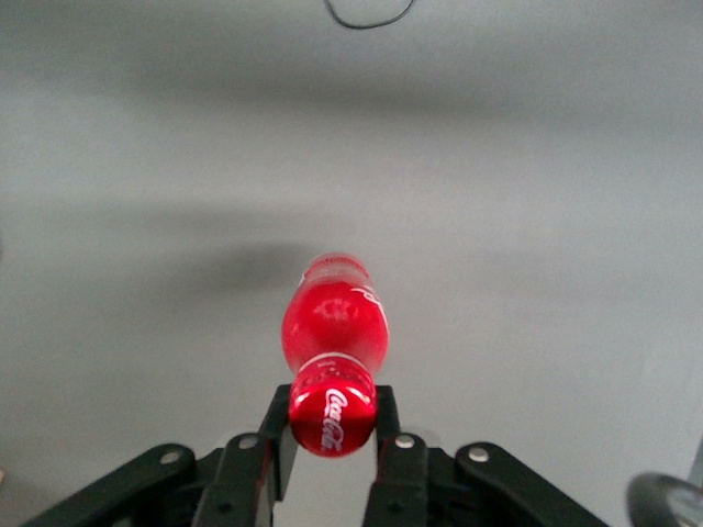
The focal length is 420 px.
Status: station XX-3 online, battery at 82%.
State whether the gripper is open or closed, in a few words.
Closed around an object
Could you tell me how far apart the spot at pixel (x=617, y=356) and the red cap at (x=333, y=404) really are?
The distance is about 58.4cm.
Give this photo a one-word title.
Cola
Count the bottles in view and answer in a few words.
One bottle
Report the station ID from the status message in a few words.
XX-3
